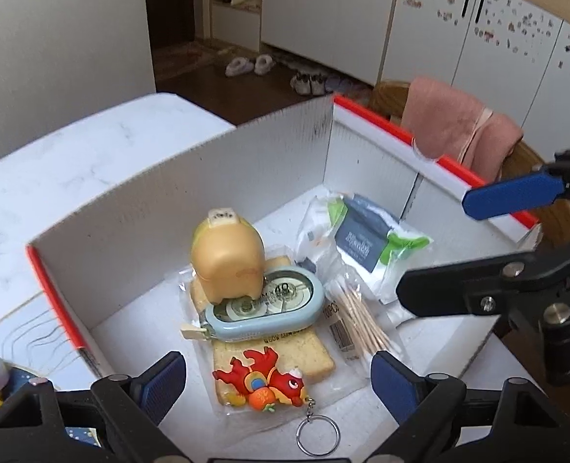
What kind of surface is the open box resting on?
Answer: A white tabletop
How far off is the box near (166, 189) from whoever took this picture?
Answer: 250 mm
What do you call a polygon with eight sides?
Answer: An octagon
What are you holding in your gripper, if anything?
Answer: Nothing
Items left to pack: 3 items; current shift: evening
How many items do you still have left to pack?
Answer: I have 3 items left to pack.
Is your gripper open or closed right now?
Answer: My gripper is open.
